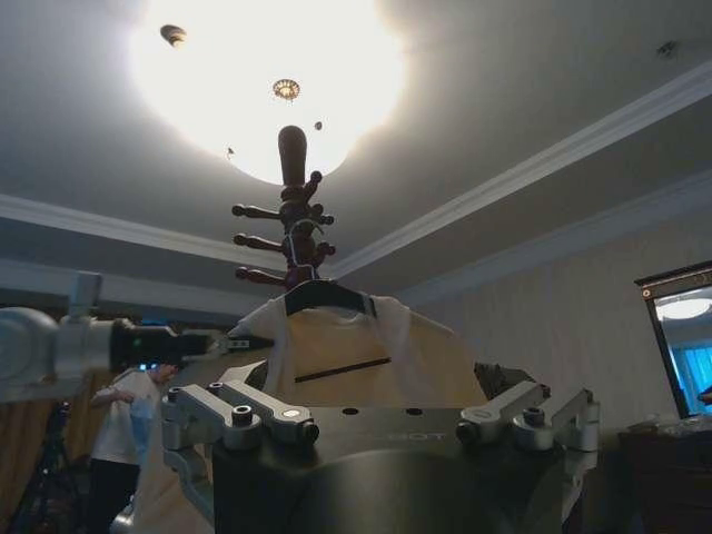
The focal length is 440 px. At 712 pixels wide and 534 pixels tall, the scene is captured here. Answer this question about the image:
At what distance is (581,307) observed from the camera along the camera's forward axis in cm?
343.0

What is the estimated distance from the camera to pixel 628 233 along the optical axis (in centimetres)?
324.5

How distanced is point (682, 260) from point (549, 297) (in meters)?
0.97

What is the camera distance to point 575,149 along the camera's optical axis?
8.542 feet

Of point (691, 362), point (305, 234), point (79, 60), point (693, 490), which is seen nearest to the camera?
point (305, 234)

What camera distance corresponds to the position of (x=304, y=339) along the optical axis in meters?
0.62

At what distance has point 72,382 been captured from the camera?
501mm

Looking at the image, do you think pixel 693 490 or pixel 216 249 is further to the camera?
pixel 216 249

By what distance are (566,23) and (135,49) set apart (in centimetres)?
183.1

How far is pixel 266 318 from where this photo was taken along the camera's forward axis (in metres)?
0.58

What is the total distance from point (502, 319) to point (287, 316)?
369.1 cm

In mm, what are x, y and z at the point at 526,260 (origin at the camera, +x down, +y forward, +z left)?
(-82, 3859, -1560)

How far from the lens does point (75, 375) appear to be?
1.625 ft

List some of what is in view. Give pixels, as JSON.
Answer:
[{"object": "clothes hanger", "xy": [324, 296]}]

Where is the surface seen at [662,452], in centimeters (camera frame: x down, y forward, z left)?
(104.2, 246.3, -177.9)

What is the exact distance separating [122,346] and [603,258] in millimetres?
3609

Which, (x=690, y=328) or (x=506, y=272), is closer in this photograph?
(x=690, y=328)

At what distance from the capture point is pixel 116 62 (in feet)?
6.11
